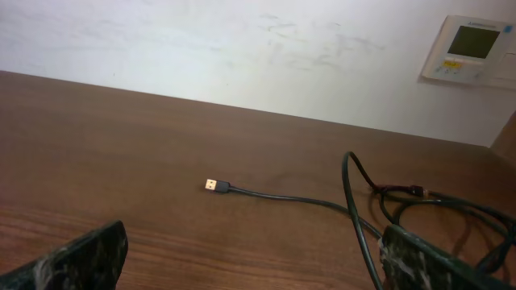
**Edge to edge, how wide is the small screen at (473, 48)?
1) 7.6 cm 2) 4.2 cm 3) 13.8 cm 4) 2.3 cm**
1)

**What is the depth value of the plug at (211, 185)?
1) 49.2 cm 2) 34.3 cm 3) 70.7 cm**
2)

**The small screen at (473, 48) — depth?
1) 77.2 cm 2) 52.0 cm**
2)

